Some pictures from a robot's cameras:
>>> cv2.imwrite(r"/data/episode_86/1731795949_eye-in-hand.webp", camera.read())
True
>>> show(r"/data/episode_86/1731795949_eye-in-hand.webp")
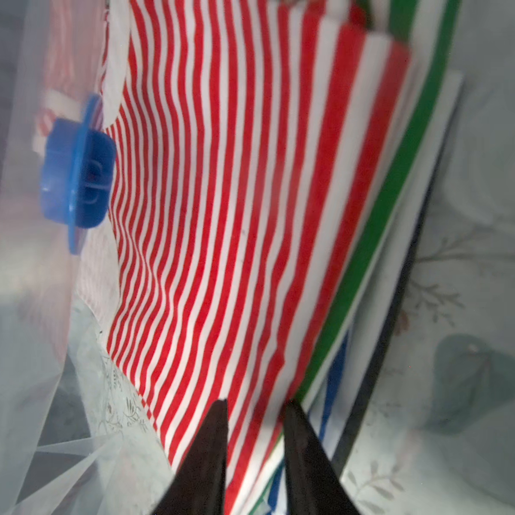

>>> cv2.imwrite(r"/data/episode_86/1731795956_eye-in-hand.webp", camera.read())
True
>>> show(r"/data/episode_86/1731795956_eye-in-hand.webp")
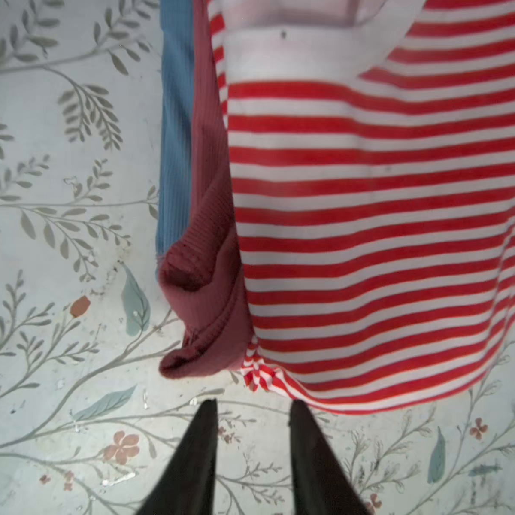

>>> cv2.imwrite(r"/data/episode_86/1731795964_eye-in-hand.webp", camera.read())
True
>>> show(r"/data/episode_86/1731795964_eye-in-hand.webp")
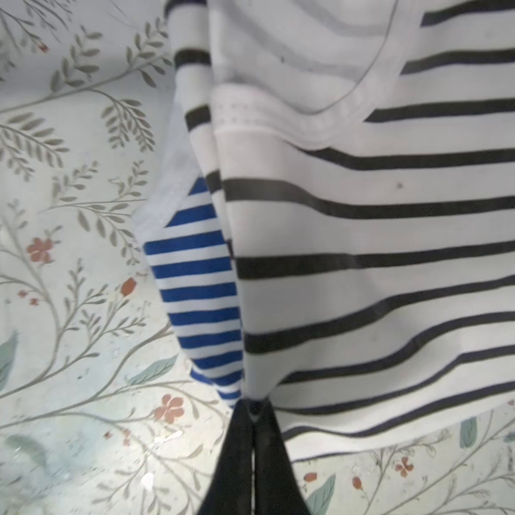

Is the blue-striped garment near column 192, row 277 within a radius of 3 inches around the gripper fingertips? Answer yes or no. yes
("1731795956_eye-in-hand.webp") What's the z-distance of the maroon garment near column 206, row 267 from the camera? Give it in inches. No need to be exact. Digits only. 4
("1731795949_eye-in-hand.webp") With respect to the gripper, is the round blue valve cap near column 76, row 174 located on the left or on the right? left
